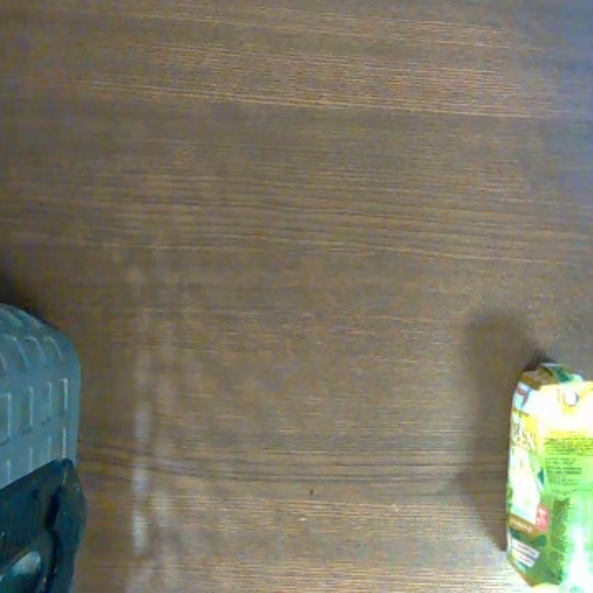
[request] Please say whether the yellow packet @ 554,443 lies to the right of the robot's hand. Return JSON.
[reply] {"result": true}
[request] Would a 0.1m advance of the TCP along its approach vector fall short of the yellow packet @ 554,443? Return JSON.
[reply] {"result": true}
